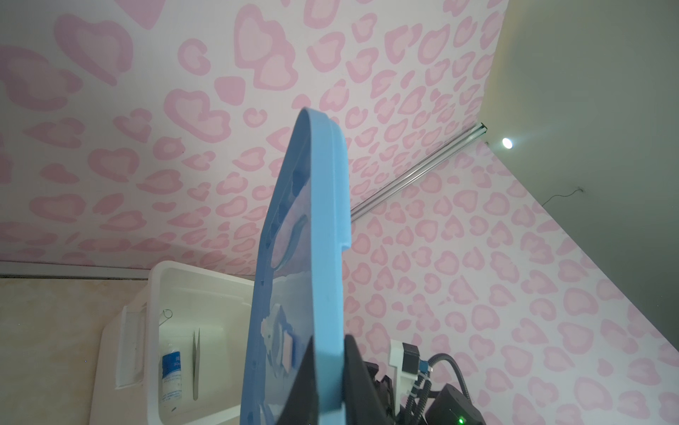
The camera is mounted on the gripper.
The nearer to the camera, of pixel <158, 56> and pixel <406, 361>, is pixel <158, 56>.
Pixel <317, 371> lies at roughly 73 millimeters from the camera.
From the camera's viewpoint, the closer of pixel <68, 92> and pixel <125, 339> is pixel <68, 92>.
The z-distance from the camera to pixel <73, 135> is 297 millimeters.
distance from pixel <406, 361> to pixel <125, 339> is roughly 404 millimeters
The distance between the lens and pixel <355, 408> is 60 millimeters.
